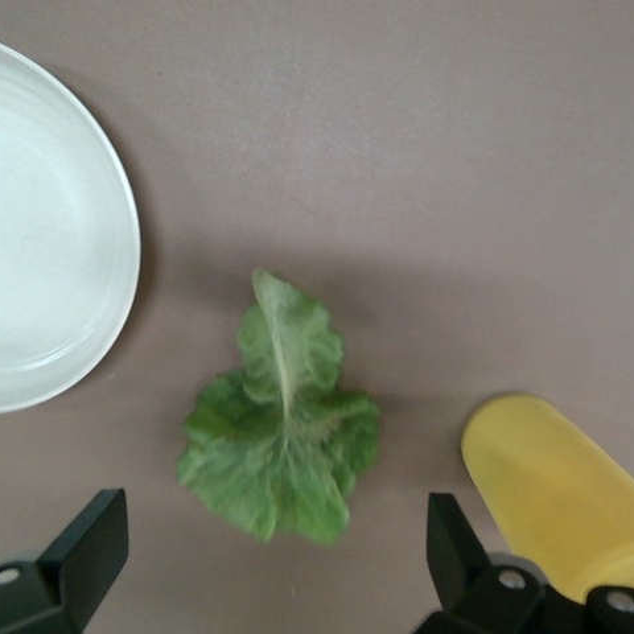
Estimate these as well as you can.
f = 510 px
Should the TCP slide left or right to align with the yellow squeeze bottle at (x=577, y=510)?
right

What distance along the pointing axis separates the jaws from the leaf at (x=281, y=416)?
13 cm

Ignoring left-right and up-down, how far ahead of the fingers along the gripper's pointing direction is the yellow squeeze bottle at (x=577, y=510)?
4 cm

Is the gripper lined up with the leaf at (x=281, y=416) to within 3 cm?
yes

